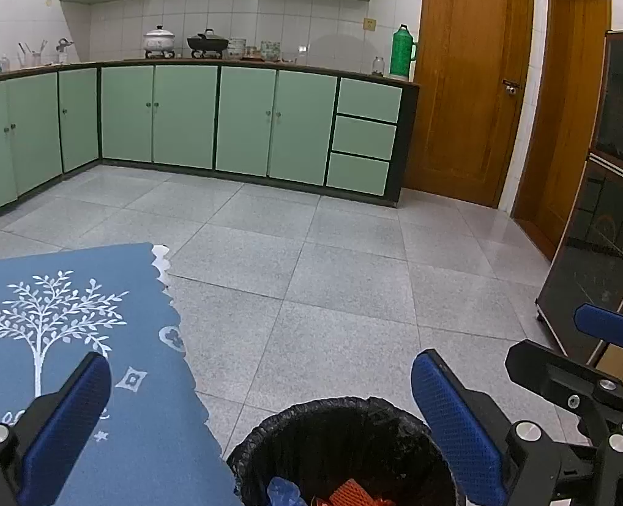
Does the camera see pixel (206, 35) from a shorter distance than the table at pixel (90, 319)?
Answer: no
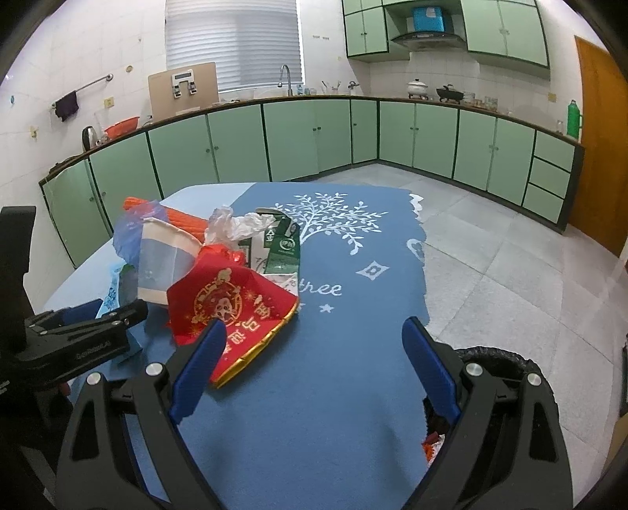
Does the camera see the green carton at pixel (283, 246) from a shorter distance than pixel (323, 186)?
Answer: yes
